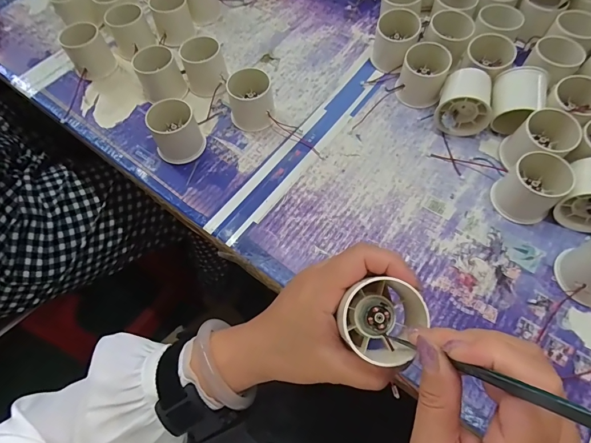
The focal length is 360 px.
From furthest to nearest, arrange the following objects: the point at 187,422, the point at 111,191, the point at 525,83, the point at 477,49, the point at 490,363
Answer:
the point at 111,191 → the point at 477,49 → the point at 525,83 → the point at 187,422 → the point at 490,363

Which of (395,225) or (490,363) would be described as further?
(395,225)

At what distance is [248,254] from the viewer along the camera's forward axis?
14.29 inches

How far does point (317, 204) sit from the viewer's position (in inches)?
15.21

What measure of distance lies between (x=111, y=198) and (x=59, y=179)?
8.0 cm

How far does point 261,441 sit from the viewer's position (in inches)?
10.94

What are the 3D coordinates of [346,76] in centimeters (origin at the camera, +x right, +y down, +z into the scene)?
(6.7, -19.0, 46.9)

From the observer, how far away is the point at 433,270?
34.5 cm

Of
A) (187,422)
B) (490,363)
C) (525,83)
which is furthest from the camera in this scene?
(525,83)

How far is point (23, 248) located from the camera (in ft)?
1.70

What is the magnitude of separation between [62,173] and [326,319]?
0.55 m

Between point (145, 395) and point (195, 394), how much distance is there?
38 mm

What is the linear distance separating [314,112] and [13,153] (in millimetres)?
493

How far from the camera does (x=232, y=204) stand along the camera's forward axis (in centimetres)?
39.1

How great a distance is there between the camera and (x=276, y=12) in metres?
0.55

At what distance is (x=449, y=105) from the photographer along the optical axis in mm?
392

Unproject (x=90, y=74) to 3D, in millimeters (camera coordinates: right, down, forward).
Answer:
(-278, -199, 484)

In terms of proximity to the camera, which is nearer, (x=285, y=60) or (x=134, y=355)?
(x=134, y=355)

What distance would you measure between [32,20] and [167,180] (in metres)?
0.41

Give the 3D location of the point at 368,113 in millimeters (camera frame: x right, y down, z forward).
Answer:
(89, -132, 439)

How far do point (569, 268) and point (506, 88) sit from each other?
19.7cm

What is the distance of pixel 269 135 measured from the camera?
1.421ft

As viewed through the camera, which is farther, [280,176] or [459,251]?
[280,176]
